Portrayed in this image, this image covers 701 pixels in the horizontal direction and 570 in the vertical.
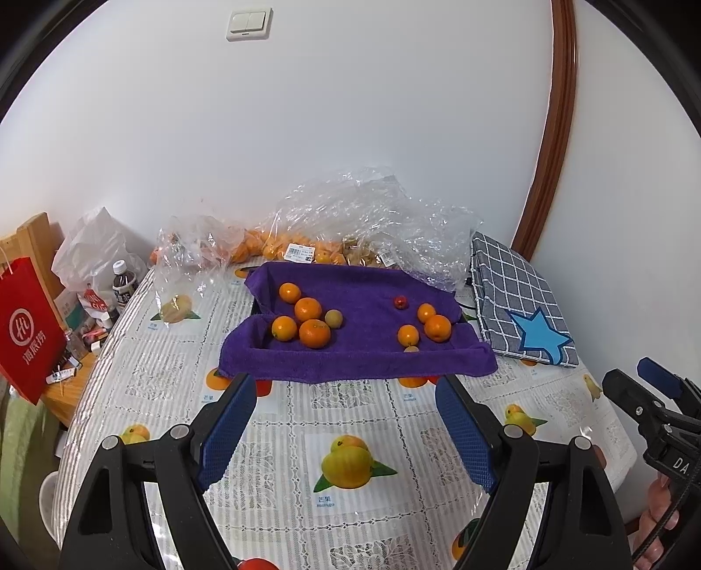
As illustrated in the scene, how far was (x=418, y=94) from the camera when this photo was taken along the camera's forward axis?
0.45 m

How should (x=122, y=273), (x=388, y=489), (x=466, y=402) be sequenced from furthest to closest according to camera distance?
1. (x=122, y=273)
2. (x=388, y=489)
3. (x=466, y=402)

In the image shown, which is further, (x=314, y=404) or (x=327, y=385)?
(x=327, y=385)

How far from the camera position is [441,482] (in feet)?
0.76

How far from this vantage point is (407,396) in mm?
330

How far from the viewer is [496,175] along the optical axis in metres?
0.58

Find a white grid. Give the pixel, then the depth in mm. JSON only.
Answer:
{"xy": [511, 281], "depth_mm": 522}

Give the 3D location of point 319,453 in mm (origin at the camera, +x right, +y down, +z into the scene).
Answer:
(-29, 157, 252)

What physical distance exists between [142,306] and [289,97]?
49.3 cm

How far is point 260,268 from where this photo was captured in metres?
0.44

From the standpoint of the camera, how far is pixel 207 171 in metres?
0.49

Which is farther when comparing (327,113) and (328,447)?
(327,113)

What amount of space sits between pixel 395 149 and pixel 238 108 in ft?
1.18

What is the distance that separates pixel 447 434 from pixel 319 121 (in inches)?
23.62

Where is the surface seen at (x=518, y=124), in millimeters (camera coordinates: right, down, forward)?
(464, -483, 492)

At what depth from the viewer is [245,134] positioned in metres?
0.46

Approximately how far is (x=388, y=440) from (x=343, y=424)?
5.5cm

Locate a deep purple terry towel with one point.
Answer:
[364, 350]

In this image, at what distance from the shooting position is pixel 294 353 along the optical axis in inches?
12.27
